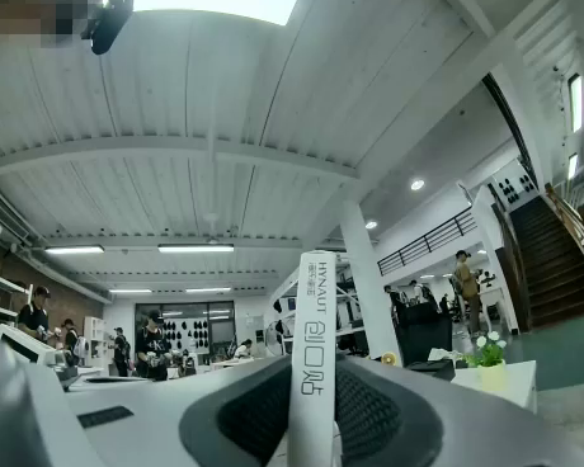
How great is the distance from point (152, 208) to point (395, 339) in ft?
11.698

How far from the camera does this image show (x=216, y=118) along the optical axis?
165.8 cm

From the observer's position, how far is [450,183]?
603.7 cm

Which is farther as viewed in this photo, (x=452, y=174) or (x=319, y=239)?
(x=452, y=174)

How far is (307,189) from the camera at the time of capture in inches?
105.65

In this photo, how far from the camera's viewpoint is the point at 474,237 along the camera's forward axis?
4.829m

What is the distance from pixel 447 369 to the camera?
1.608 feet

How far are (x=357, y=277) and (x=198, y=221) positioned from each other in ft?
8.223

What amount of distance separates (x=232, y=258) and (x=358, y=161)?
10.741ft

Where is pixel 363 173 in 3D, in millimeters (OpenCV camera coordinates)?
(863, -764, 2253)

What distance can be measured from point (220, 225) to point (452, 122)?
669.9 centimetres

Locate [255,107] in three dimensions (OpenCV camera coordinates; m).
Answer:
(-0.341, -1.136, 1.620)

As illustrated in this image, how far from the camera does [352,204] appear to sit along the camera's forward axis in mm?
2549

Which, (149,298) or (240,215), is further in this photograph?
(149,298)

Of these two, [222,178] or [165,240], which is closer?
[222,178]

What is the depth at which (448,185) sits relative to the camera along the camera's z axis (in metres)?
6.103

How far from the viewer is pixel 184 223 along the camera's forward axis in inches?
117.01
